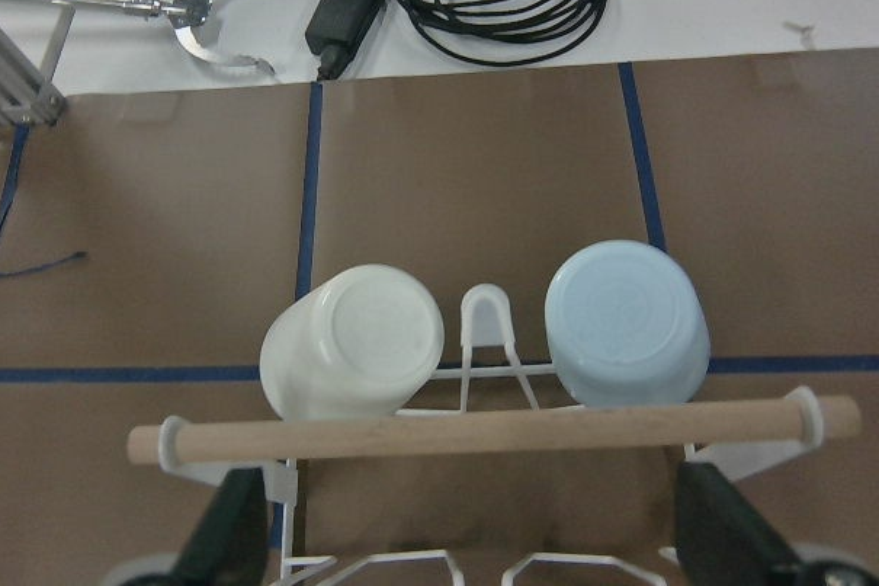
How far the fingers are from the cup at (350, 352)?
~11.9cm
